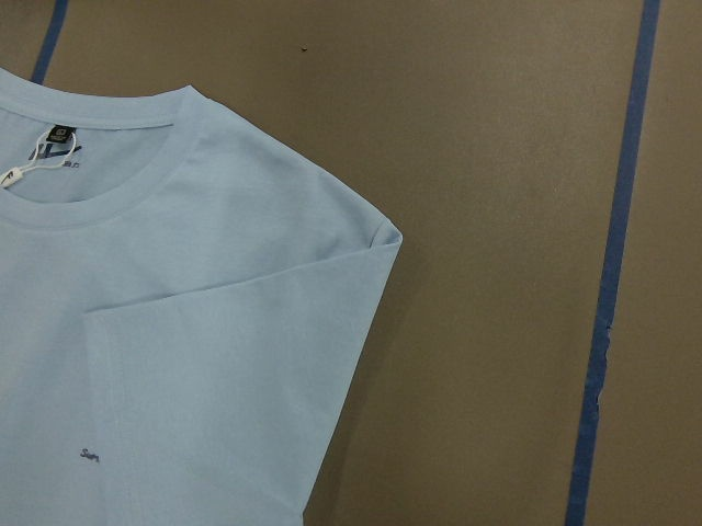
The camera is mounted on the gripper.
Input: Let me check the distance from pixel <287, 307> to pixel <415, 274>. (in m)
Output: Approx. 0.08 metres
Input: Estimate the camera's range to pixel <531, 331>. (in m)
Output: Approx. 0.30 metres
Input: Is pixel <273, 364> more distant from the camera than 0.5 metres? Reply YES or NO.
Output: NO
Input: How far apart are pixel <511, 27> and pixel <612, 292> in real space, point to point in m?
Output: Approx. 0.18 metres
Input: Can you tell how far pixel <640, 358> is from the camera in m?
Output: Approx. 0.29 metres
Input: What's the camera depth reading for pixel <612, 292> in m?
Output: Approx. 0.30 metres
